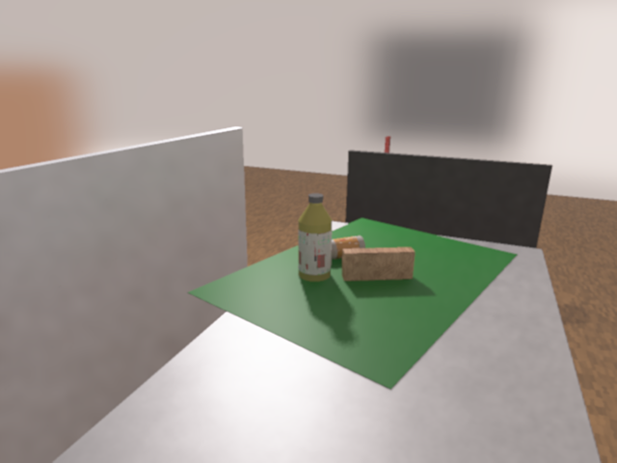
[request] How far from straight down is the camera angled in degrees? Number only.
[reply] 71
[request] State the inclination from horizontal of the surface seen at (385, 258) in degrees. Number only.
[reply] 89
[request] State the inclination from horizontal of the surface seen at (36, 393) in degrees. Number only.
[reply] 90
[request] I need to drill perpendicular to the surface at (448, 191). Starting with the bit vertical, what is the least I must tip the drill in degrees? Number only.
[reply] 90
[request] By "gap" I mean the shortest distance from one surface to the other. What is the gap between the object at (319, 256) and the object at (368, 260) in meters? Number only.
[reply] 0.024
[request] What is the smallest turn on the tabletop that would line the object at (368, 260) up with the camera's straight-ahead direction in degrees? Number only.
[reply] 84
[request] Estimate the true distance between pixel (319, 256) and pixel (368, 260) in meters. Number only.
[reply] 0.102
